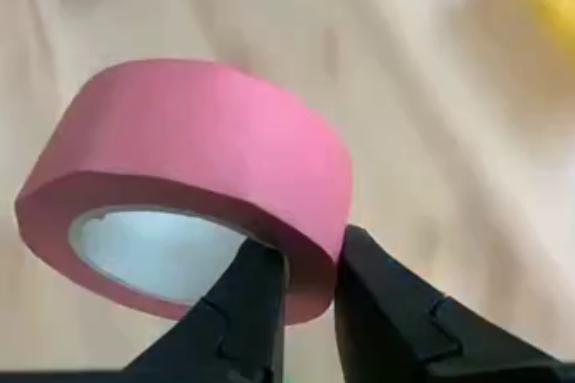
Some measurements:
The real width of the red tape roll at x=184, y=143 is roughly 0.056m.
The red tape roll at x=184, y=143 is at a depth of 0.087m.
